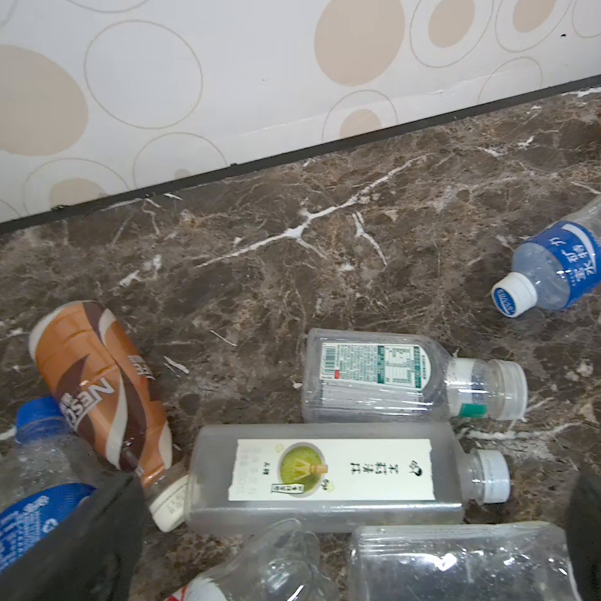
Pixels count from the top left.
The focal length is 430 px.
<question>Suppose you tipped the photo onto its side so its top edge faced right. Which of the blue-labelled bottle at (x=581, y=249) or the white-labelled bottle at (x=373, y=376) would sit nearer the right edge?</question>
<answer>the blue-labelled bottle</answer>
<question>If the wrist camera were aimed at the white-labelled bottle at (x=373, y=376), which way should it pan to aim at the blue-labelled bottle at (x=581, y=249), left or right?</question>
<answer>right</answer>
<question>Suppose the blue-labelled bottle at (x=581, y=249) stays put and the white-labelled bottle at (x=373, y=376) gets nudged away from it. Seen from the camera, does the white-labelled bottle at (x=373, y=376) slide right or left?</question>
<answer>left</answer>
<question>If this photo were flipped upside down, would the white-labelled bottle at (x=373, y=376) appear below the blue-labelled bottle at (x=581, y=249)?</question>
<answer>no</answer>
